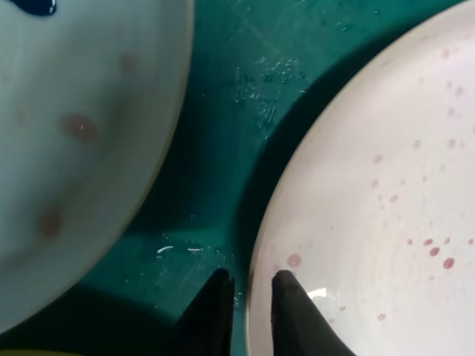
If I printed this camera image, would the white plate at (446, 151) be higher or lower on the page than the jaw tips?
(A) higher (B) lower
(A)
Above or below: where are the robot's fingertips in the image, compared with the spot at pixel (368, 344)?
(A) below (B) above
(B)
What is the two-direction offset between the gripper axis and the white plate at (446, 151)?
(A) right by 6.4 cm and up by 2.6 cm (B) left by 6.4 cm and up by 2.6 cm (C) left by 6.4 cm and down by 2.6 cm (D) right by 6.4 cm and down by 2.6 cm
(A)
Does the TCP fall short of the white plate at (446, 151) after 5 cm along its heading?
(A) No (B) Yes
(A)
